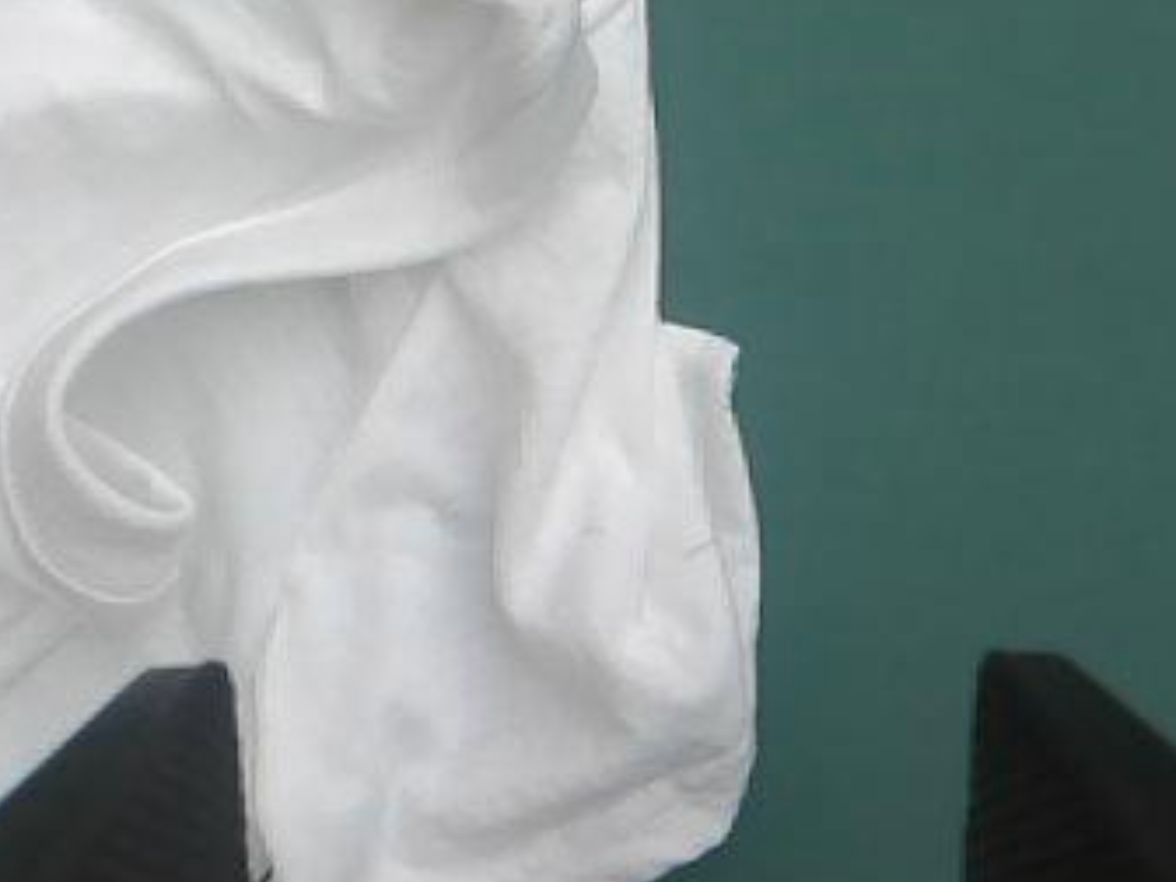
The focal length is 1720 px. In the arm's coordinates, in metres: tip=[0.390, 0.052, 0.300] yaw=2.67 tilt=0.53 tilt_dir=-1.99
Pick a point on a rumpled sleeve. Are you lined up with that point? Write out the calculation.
Rumpled sleeve: pixel (498, 621)
Where the gripper would land: (597, 684)
Error right in the picture: about -0.019 m
Error up in the picture: about 0.011 m
Picture right, in the arm's axes = (cos(yaw), sin(yaw)) = (cos(2.67), sin(2.67)) = (-0.891, 0.454)
Picture up, in the arm's axes = (-sin(yaw), cos(yaw)) = (-0.454, -0.891)
Move = error right * picture right + error up * picture up = -0.019 * (-0.891, 0.454) + 0.011 * (-0.454, -0.891) = (0.012, -0.018) m
Goal = tip + move = (0.390, 0.052) + (0.012, -0.018) = (0.402, 0.034) m
Distance to move = sqrt(0.012^2 + (-0.018)^2) = 0.022 m
Lined up (within 0.02 m)? 0.022 >= 0.02, so no
